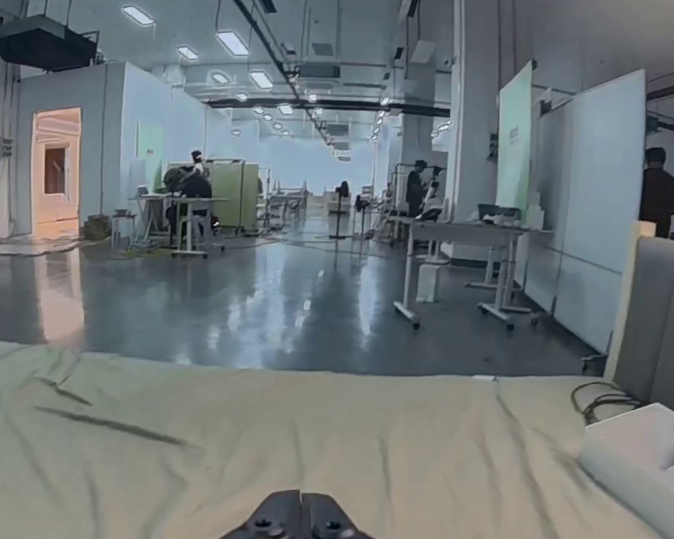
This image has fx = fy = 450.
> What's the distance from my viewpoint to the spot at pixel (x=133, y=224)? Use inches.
248.4 in
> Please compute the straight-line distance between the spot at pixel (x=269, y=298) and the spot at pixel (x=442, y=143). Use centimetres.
489.6 cm
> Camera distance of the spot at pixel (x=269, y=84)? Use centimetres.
750.5 cm
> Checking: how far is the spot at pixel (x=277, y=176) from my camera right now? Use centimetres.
720.9 cm
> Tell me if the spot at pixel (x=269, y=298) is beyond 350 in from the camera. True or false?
False
